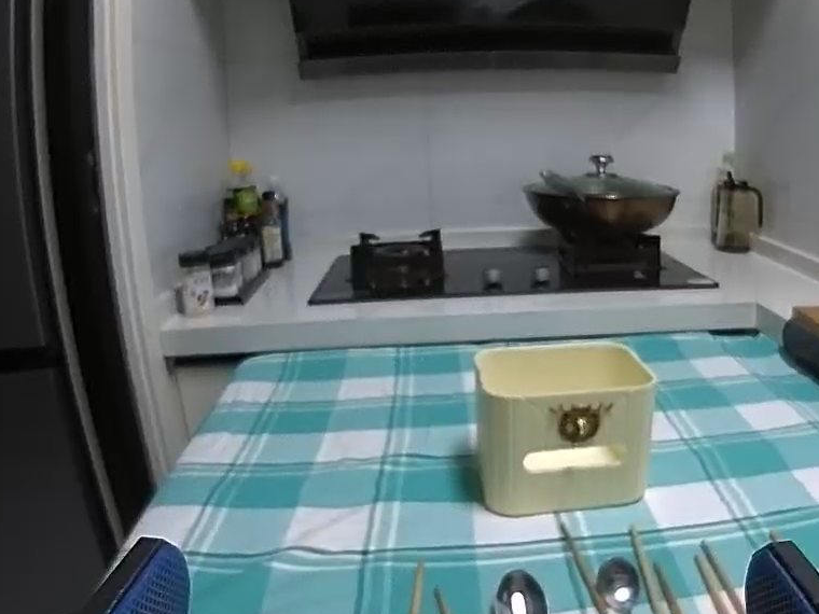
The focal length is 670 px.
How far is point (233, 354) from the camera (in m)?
1.082
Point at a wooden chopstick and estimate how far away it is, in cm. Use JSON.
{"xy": [579, 559], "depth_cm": 54.5}
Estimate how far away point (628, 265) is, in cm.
129.9
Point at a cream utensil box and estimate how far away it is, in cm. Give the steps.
Location: (561, 414)
Endpoints: (477, 433), (651, 424)
Size in pixels = √((651 − 477)² + (433 − 424)²) = 174 px
True size ≈ 16.1 cm
Distance from the camera = focal length × true size ÷ size in pixels = 670 × 16.1 ÷ 174 = 62.0 cm
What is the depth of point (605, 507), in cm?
62.3
